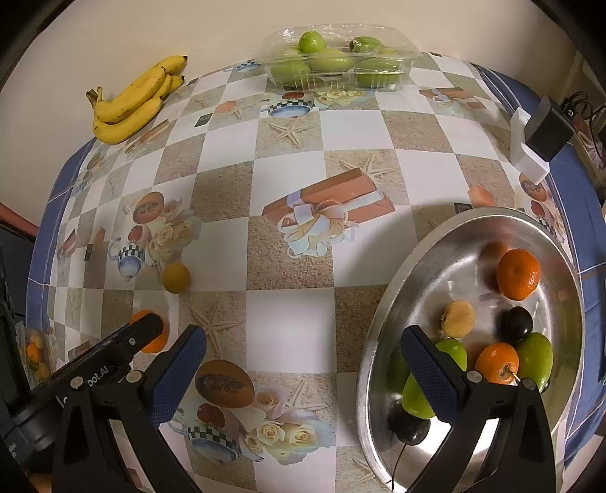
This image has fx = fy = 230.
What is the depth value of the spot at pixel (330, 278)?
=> About 168 mm
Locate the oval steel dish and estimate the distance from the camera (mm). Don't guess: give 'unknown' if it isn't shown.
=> (447, 258), 144 mm
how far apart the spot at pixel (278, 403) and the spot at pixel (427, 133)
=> About 281 mm
